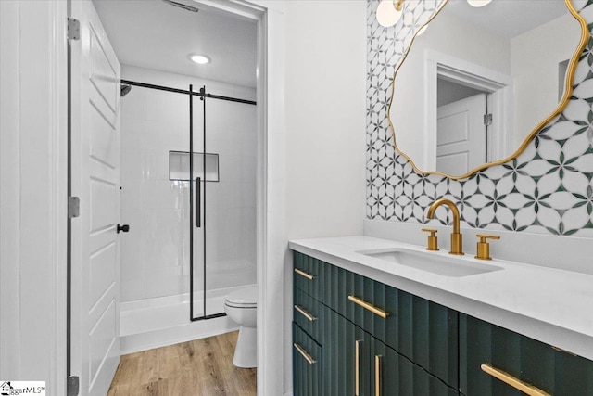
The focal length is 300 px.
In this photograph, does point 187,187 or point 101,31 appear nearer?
point 101,31

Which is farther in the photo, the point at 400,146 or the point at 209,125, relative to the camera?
the point at 209,125

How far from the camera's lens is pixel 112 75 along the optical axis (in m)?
1.79

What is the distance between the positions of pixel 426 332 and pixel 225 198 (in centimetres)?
260

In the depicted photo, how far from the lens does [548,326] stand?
51 centimetres

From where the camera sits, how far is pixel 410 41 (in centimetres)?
150

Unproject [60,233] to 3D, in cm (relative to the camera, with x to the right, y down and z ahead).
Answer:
(-90, 13, 113)

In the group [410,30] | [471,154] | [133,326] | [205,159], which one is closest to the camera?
[471,154]

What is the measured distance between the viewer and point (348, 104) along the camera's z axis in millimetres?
1740

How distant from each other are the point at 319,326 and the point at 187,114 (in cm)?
244

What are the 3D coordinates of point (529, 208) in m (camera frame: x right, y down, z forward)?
(0.81, 0.04, 1.03)

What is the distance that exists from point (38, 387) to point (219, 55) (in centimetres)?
238

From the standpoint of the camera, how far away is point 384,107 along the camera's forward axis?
1.66 m

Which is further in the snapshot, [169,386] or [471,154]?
[169,386]

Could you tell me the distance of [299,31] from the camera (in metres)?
1.59

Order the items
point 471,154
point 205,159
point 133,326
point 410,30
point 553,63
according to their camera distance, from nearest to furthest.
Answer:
point 553,63
point 471,154
point 410,30
point 133,326
point 205,159

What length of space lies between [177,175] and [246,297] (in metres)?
1.48

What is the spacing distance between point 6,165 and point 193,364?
5.10 ft

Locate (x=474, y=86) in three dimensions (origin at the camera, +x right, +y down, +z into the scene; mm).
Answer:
(740, -461, 1228)

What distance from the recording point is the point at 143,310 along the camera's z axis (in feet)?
8.83

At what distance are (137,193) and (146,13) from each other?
1.51 metres

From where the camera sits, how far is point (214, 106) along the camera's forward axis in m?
2.99

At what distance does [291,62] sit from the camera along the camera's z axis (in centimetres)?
157
